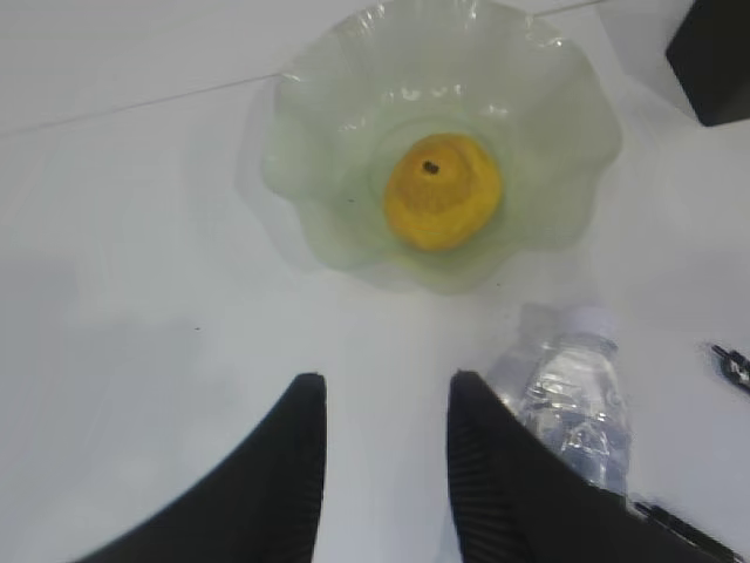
(1) Could you figure out which of the bottle and the pale green plate is farther away?
Solution: the pale green plate
(2) Camera distance of the yellow pear? (Unit: inches) Round it.
Solution: approx. 12 inches
(3) Width of the yellow pear please. (Unit: inches) Round it.
Solution: approx. 3 inches
(4) What's the straight distance from the yellow pear at <443, 190> over to the bottle at <571, 409>? (Unit: inches) Round it.
Solution: approx. 5 inches
